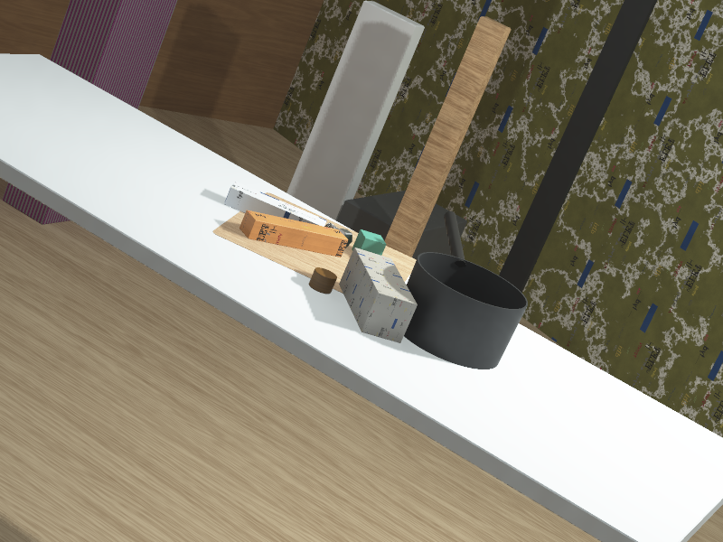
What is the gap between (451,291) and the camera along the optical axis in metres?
2.505

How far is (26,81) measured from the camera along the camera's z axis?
306.2cm

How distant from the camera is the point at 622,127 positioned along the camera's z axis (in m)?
5.622

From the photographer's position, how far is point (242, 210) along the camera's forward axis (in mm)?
2832

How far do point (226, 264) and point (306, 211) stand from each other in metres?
0.351

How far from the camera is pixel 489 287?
8.813 ft

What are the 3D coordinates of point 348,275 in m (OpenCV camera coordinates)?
(-0.022, 0.007, 2.640)

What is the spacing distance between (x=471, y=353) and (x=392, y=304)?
15.8 cm

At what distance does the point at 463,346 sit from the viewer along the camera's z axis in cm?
252.8

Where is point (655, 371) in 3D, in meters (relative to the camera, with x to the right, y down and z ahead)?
(1.028, 0.352, 5.445)

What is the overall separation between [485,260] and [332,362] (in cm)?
374.0

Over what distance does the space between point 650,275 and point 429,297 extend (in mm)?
3098

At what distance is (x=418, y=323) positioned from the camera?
2.542 meters

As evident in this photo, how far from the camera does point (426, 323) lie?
253.4cm

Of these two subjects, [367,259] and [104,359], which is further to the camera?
[104,359]

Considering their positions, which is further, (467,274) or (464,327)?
(467,274)

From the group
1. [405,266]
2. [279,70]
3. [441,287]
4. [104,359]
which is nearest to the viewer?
[441,287]
